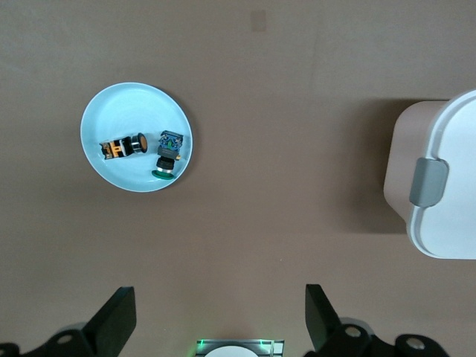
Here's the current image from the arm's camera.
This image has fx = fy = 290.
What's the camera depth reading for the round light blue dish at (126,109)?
about 48.0cm
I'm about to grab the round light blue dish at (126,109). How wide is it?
about 18.4cm
